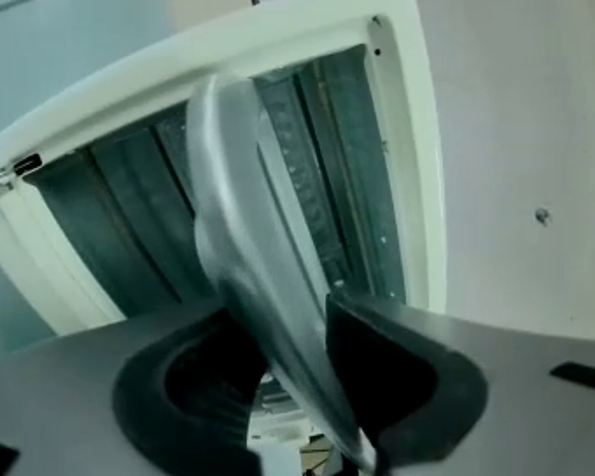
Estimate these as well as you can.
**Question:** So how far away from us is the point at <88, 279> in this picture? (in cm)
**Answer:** 16.5

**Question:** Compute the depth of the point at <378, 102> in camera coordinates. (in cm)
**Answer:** 11.9

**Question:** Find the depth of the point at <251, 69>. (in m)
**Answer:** 0.109

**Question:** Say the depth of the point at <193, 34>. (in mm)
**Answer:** 83

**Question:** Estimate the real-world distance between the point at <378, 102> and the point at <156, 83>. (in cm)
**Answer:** 10.8

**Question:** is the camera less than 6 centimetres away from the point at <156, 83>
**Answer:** No

